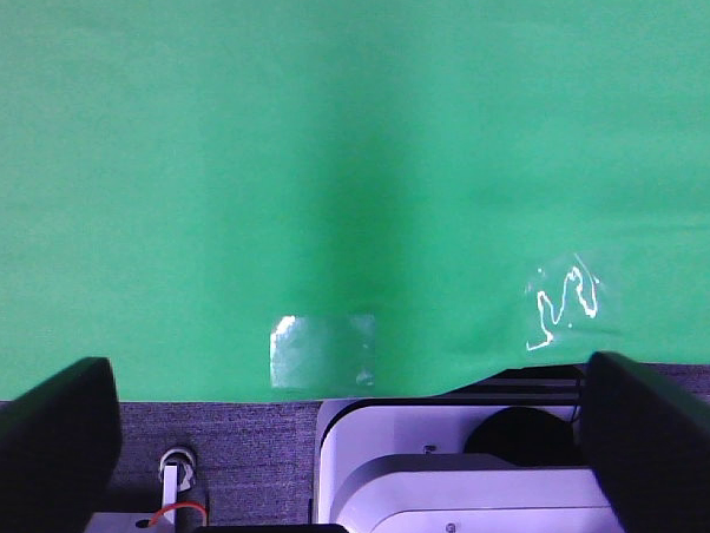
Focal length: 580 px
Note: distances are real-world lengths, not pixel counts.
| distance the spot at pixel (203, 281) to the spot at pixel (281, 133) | 9.3 centimeters |
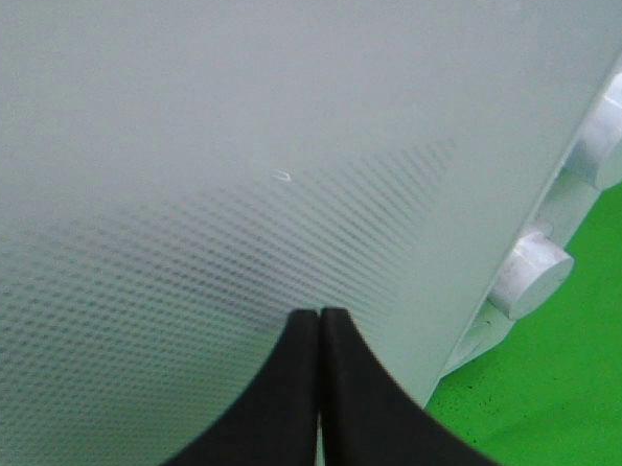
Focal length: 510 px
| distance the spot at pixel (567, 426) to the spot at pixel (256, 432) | 32.5 centimeters |
